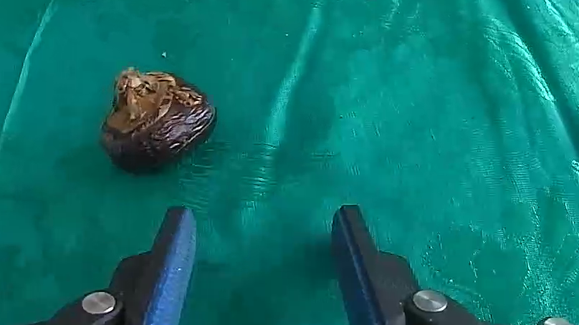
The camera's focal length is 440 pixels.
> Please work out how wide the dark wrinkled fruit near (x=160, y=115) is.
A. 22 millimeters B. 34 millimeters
B.
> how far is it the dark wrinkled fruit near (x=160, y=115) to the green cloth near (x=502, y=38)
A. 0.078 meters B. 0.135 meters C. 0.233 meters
B.
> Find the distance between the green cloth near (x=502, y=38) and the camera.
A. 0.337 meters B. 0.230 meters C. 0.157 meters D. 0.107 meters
C.
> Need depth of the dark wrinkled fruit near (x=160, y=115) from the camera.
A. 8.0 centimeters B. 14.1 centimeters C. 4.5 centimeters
B.
